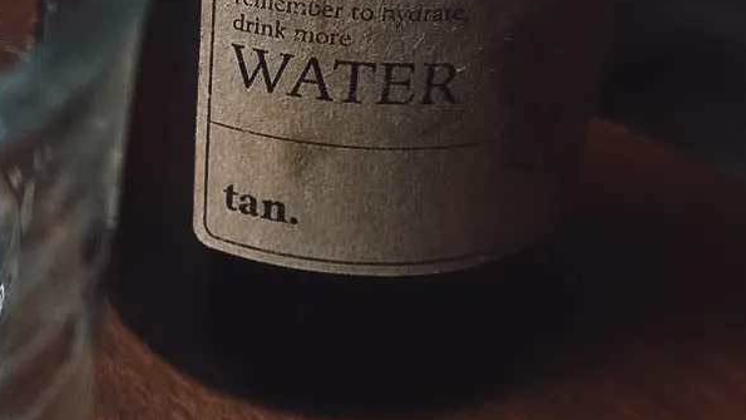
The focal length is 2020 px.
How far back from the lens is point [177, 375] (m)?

The camera is 0.33 m from point [177, 375].

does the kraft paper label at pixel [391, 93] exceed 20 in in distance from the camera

No

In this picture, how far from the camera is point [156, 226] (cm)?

Looks like 33 cm.

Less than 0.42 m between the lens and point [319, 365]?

Yes

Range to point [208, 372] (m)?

It's roughly 0.33 m from the lens.

